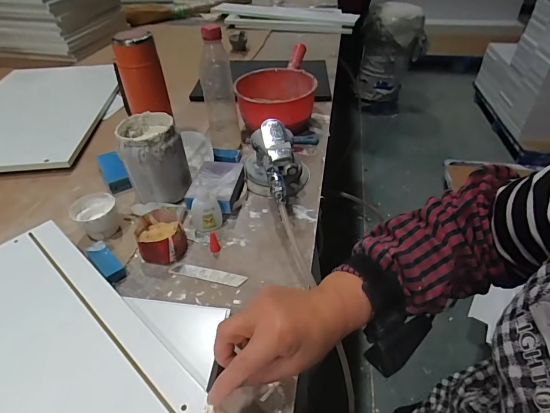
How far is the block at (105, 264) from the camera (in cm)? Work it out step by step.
Edges: (91, 245), (121, 280)
Actual size ≈ 6.1 cm
Size in pixels = sqrt((121 - 91)^2 + (280 - 245)^2) = 46 px
Focal length ≈ 360 px
Distance = focal length * actual size / size in pixels = 360 * 6.1 / 46 = 47.7 cm
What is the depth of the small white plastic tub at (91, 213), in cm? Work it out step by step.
Edges: (69, 214), (119, 215)
Actual size ≈ 7.2 cm
Size in pixels = sqrt((119 - 69)^2 + (215 - 214)^2) = 50 px
Distance = focal length * actual size / size in pixels = 360 * 7.2 / 50 = 51.8 cm
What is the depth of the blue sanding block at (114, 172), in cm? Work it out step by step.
Edges: (106, 152), (121, 192)
Actual size ≈ 7.3 cm
Size in pixels = sqrt((121 - 106)^2 + (192 - 152)^2) = 43 px
Distance = focal length * actual size / size in pixels = 360 * 7.3 / 43 = 61.1 cm
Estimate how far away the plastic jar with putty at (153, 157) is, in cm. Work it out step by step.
Edges: (144, 112), (167, 203)
Actual size ≈ 14.7 cm
Size in pixels = sqrt((167 - 144)^2 + (203 - 112)^2) = 94 px
Distance = focal length * actual size / size in pixels = 360 * 14.7 / 94 = 56.3 cm
